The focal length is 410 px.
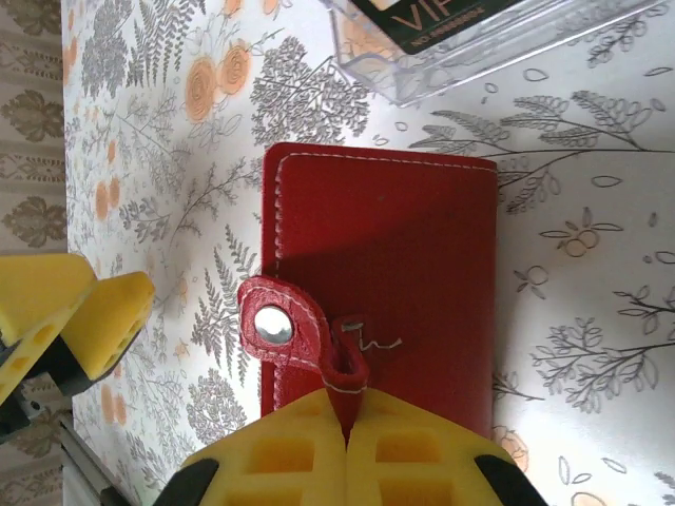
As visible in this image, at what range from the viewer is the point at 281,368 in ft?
0.317

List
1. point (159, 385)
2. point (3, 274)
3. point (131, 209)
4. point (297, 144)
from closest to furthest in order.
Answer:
point (297, 144) < point (3, 274) < point (159, 385) < point (131, 209)

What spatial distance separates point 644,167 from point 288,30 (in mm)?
162

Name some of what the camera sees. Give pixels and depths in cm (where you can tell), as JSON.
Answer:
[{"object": "silver snap", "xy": [274, 326], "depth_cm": 9.1}, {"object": "clear plastic tiered rack", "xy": [505, 47]}, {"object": "floral-print table", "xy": [591, 316], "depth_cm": 10.9}]

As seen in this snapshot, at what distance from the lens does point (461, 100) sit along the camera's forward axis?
0.441 ft

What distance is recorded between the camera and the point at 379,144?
0.521 ft

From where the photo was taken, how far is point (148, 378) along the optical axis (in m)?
0.332

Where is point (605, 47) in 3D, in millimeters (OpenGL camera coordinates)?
(69, 53, -105)

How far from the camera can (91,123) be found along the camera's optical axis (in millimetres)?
425

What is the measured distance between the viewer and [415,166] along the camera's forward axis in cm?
10.1

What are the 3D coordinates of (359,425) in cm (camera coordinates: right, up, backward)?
(0.3, -3.1, -7.3)

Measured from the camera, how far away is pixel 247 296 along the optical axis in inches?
3.63

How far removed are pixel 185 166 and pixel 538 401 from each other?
0.809 feet

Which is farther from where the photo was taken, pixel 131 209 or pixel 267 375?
pixel 131 209

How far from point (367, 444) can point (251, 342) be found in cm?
3.9

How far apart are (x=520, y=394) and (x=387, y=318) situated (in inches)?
2.13

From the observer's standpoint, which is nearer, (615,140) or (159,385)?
(615,140)

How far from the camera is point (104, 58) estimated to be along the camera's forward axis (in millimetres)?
390
